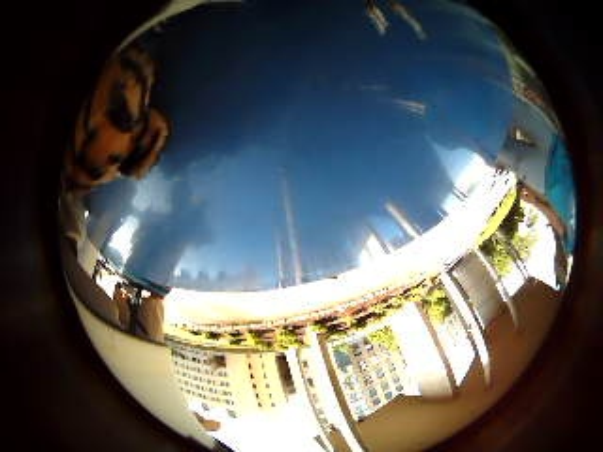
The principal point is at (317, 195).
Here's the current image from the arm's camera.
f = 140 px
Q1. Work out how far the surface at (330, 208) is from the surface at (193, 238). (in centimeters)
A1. approximately 10.8 centimeters

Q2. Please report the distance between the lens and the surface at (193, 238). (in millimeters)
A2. approximately 86 millimeters

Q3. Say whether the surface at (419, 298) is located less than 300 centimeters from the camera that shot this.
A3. no

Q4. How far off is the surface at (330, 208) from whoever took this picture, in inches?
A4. approximately 4.0 inches

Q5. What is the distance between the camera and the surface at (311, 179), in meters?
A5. approximately 0.084 meters

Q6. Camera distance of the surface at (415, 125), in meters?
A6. approximately 0.074 meters

